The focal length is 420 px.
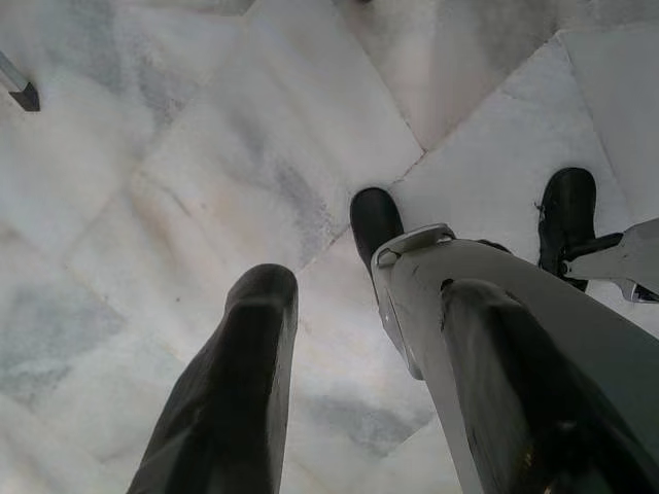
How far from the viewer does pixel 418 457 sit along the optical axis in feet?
2.294

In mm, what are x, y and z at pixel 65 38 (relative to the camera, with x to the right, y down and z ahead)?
(-370, -289, 578)

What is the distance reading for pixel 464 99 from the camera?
22.90 inches

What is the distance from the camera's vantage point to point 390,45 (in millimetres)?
571

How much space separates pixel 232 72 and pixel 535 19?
1.369ft

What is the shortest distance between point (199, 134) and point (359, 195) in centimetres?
24.5

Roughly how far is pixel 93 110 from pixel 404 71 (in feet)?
1.448

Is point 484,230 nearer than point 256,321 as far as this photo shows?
No

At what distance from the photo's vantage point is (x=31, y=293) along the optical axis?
2.131ft

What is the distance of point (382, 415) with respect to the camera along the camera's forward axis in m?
0.679

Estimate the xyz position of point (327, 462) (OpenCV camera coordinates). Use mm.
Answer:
(-9, 359, 701)

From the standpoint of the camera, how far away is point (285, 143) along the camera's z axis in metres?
0.598

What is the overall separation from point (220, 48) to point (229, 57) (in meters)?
0.015

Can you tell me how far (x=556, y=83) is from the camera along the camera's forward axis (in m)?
0.576

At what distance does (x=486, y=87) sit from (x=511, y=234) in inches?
8.27

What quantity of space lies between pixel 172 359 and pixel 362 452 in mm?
344

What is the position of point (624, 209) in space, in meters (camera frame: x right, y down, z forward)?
(0.423, -0.056, 0.608)

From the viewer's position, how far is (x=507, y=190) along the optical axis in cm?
60.4

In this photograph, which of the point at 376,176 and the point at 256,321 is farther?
the point at 376,176

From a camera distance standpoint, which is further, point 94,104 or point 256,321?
point 94,104

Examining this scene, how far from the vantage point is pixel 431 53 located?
1.875 ft
